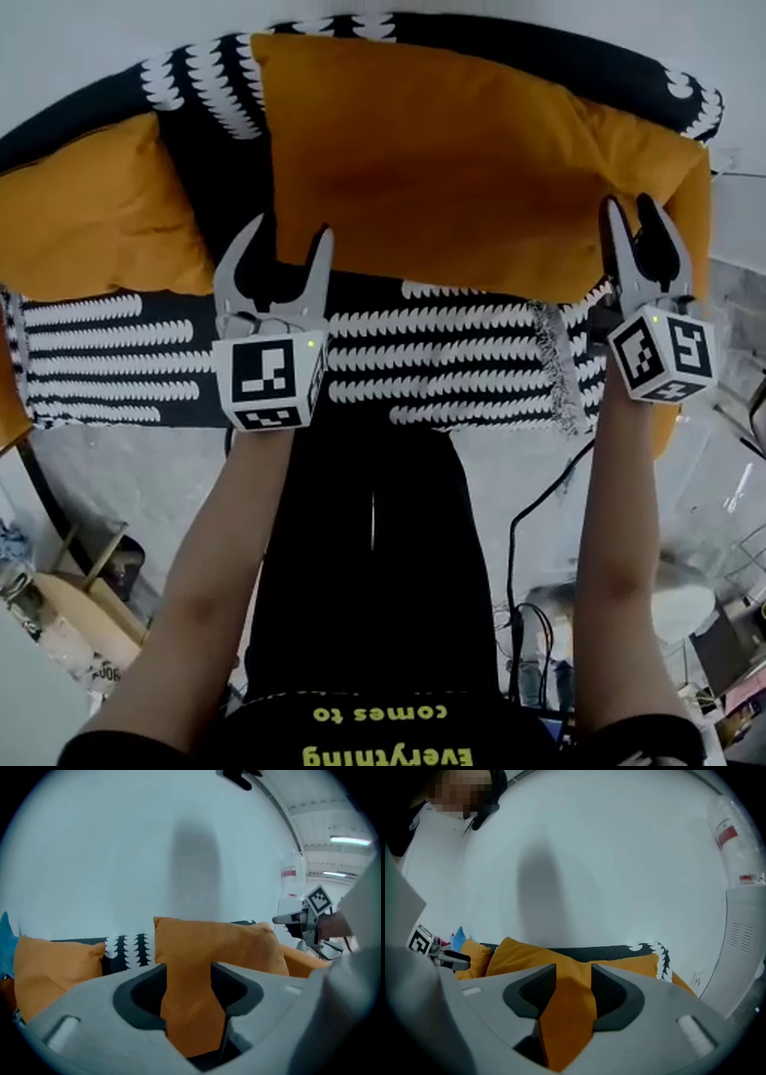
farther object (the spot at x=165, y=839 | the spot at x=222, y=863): The spot at x=222, y=863.
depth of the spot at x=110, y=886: 8.7 inches.
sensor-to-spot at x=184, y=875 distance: 12.1 inches.
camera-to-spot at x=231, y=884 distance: 15.8 inches.
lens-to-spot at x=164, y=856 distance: 10.4 inches.
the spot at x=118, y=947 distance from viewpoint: 9.2 inches.
